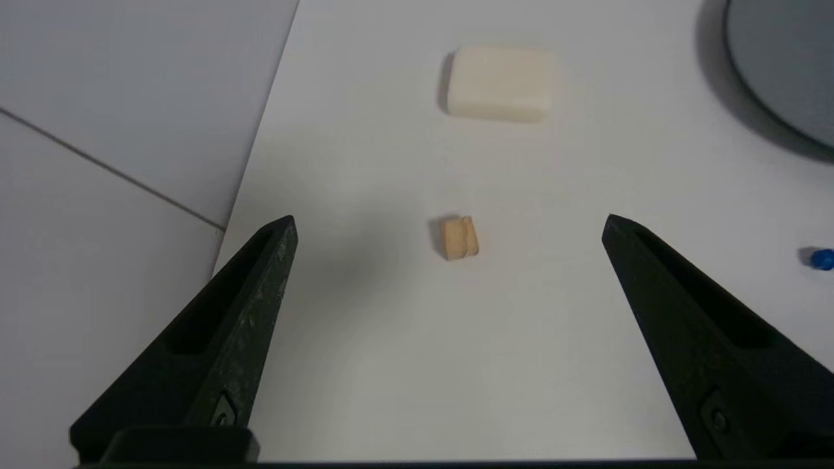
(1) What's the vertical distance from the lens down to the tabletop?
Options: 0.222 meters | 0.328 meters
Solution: 0.328 meters
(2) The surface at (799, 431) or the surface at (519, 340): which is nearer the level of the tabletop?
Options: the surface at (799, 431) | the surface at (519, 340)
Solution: the surface at (519, 340)
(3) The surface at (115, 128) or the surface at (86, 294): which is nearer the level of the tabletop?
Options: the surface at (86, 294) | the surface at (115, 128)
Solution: the surface at (86, 294)
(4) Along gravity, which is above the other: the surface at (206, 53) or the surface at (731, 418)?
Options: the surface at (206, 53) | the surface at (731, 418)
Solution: the surface at (731, 418)
